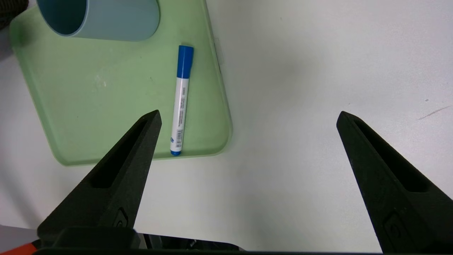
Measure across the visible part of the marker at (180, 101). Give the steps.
True span ≈ 14.4 cm
Opposite edges: (176, 155), (186, 46)
Span in pixels = √((186 − 176)² + (155 − 46)²) = 109 px
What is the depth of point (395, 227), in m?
0.073
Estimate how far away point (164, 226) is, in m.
0.384
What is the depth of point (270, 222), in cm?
30.2
